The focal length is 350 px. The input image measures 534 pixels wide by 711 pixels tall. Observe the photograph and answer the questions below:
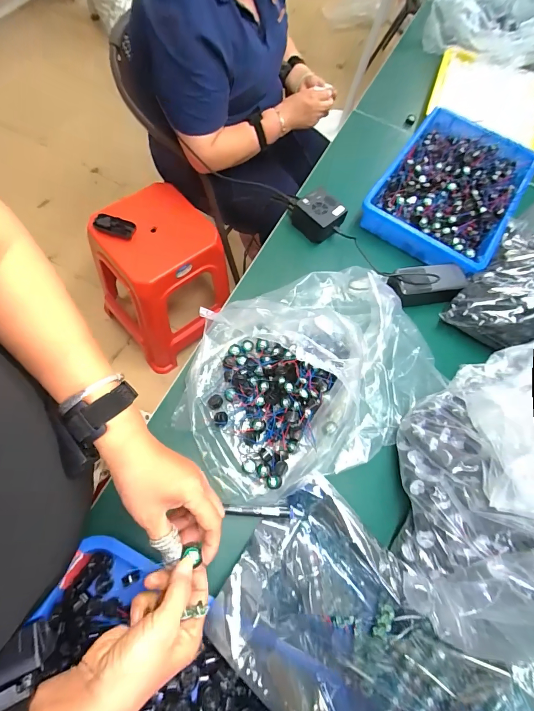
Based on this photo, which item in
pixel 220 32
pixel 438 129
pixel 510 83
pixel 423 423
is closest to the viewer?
pixel 423 423

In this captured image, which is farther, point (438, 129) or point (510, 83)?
point (510, 83)

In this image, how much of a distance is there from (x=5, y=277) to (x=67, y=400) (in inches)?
4.25

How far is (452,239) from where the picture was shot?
28.68 inches

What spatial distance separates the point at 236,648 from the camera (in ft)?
1.217

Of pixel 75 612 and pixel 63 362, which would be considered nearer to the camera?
pixel 63 362

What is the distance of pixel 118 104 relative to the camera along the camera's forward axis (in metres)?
1.693

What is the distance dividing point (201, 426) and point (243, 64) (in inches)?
33.06

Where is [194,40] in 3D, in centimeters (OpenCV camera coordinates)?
(-15.0, -63.2, 72.0)

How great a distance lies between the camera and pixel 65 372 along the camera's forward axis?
290 mm

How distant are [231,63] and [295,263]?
495 millimetres

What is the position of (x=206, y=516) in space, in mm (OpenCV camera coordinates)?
(-56, 148, 313)

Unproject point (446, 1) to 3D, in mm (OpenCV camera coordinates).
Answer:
(493, -985, 1054)

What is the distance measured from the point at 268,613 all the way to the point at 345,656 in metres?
0.108

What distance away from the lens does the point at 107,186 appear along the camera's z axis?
1769 mm

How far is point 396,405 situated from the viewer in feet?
1.902

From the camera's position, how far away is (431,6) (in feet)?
3.482

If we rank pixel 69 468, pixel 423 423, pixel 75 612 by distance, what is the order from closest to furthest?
pixel 69 468 < pixel 75 612 < pixel 423 423

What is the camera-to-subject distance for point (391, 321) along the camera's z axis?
1.929 ft

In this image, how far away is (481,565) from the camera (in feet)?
1.334

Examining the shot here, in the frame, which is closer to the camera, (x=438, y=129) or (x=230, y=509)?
(x=230, y=509)

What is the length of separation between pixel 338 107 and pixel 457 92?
1635 millimetres

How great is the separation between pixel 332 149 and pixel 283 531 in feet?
3.408
